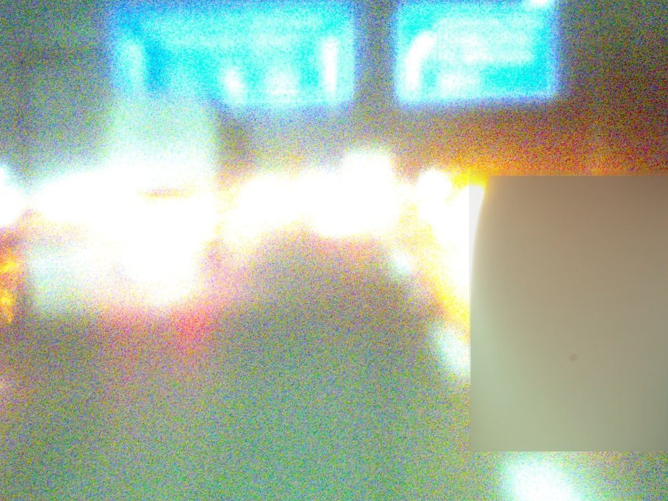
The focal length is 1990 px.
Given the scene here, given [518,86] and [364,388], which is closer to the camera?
[364,388]

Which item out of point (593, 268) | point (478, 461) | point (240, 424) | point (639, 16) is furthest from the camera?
point (639, 16)

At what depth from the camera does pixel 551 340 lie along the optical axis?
254 feet

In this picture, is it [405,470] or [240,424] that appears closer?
[405,470]

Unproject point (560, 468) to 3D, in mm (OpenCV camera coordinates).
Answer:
(1246, 1190, 10955)

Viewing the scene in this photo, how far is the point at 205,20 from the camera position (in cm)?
7731

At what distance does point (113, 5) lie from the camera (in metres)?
77.2

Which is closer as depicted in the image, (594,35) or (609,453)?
(609,453)

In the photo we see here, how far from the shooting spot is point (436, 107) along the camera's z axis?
77208mm

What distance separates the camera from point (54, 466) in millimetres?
11325

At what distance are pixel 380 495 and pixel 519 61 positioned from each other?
222ft

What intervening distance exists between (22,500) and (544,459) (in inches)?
115

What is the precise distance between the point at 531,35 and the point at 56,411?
64257mm

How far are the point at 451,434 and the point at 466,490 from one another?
2300 mm

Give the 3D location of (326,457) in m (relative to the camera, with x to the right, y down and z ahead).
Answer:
(-0.04, 1.20, 11.71)

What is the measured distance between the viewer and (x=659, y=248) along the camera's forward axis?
3044 centimetres

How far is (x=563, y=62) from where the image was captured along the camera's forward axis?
77.0 meters

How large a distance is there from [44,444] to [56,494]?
189cm

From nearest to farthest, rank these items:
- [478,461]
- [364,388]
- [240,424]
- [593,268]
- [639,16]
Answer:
1. [478,461]
2. [240,424]
3. [364,388]
4. [593,268]
5. [639,16]

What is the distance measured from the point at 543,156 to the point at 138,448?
65856 millimetres

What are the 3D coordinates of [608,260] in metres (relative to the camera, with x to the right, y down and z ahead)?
(4.22, 0.16, 30.49)

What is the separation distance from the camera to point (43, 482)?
1063cm

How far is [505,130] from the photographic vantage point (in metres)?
77.2
